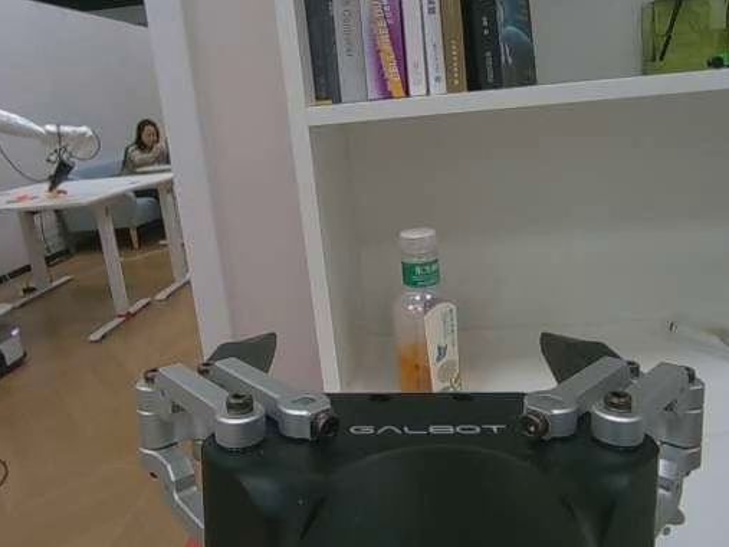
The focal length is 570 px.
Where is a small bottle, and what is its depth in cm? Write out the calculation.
Position in the image: (424, 317)
Opposite edges: (395, 311), (455, 308)
Span in pixels = sqrt((455 - 395)^2 + (311 - 308)^2) = 60 px
Actual span: about 6.6 cm
Distance = focal length * actual span / span in pixels = 570 * 6.6 / 60 = 62.7 cm
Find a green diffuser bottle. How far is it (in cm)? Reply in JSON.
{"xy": [686, 25], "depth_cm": 69.1}
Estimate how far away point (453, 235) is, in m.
0.811
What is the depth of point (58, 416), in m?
2.229
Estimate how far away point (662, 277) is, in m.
0.797
